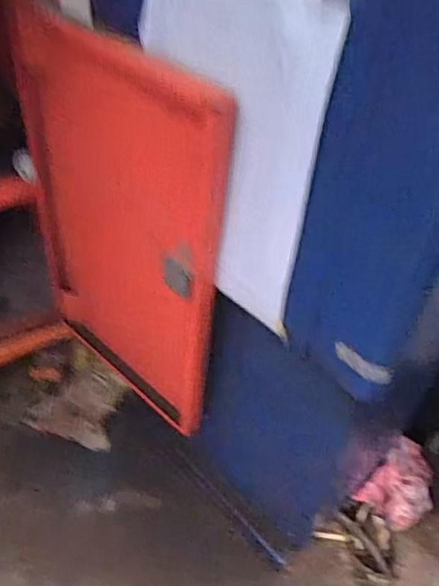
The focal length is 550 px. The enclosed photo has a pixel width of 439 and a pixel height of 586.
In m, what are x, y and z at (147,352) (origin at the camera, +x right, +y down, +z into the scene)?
(-0.106, 0.089, 0.802)

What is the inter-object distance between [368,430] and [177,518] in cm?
33.7

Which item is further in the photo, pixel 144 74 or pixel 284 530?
pixel 284 530

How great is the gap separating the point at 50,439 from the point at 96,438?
0.255ft

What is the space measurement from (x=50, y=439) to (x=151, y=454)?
7.02 inches

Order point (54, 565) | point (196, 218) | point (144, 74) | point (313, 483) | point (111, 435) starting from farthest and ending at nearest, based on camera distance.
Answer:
1. point (111, 435)
2. point (313, 483)
3. point (54, 565)
4. point (196, 218)
5. point (144, 74)

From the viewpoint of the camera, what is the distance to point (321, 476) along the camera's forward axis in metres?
0.865

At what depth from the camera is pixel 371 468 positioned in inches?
34.32

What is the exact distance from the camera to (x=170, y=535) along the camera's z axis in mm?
836

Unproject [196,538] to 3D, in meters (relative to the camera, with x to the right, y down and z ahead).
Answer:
(-0.036, 0.385, 0.835)

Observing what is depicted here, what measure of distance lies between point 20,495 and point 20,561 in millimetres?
111

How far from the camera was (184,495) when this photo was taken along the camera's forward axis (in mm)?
885

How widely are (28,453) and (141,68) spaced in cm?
67.8

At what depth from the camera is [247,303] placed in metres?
0.584

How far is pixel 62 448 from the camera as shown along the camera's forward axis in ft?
3.041

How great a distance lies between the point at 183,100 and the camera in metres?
0.488

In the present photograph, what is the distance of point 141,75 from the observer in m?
0.503

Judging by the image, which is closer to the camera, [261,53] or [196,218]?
[261,53]

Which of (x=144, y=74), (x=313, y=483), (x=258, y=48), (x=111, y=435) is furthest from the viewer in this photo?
(x=111, y=435)

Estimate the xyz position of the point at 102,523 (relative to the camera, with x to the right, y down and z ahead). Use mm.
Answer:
(-187, 366, 844)

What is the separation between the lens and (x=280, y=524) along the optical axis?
2.768 ft

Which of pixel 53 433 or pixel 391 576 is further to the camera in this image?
pixel 53 433

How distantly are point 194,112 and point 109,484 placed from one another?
0.644m
